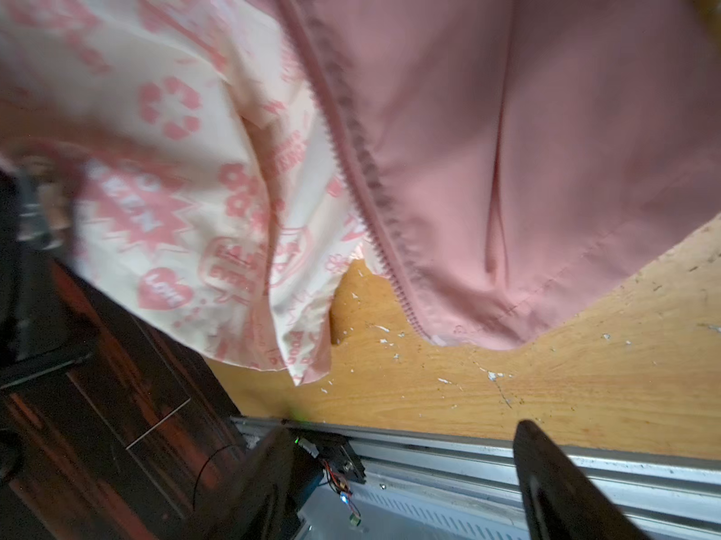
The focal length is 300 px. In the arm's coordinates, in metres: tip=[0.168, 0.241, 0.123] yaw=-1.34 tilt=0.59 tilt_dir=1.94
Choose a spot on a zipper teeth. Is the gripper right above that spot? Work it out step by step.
Zipper teeth: at (319, 92)
Where the gripper would land: (495, 282)
Offset right in the picture ≈ -0.074 m
Offset up in the picture ≈ 0.085 m
Picture right, in the arm's axes = (cos(yaw), sin(yaw)) = (cos(-1.34), sin(-1.34)) = (0.229, -0.973)
Picture up, in the arm's axes = (-sin(yaw), cos(yaw)) = (0.973, 0.229)
Move = offset right × picture right + offset up × picture up = -0.074 × (0.229, -0.973) + 0.085 × (0.973, 0.229) = (0.066, 0.091) m
New position = tip + move = (0.168, 0.241) + (0.066, 0.091) = (0.234, 0.332) m
Distance to move = √(0.066² + 0.091²) = 0.112 m
Lined up (within 0.02 m)? 0.112 ≥ 0.02, so no
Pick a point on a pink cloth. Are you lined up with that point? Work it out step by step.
Pink cloth: at (548, 133)
Where the gripper would land: (495, 282)
Offset right in the picture ≈ 0.009 m
Offset up in the picture ≈ 0.072 m
Picture right, in the arm's axes = (cos(yaw), sin(yaw)) = (cos(-1.34), sin(-1.34)) = (0.229, -0.973)
Picture up, in the arm's axes = (-sin(yaw), cos(yaw)) = (0.973, 0.229)
Move = offset right × picture right + offset up × picture up = 0.009 × (0.229, -0.973) + 0.072 × (0.973, 0.229) = (0.072, 0.008) m
New position = tip + move = (0.168, 0.241) + (0.072, 0.008) = (0.240, 0.249) m
Distance to move = √(0.072² + 0.008²) = 0.072 m
Lined up (within 0.02 m)? 0.072 ≥ 0.02, so no
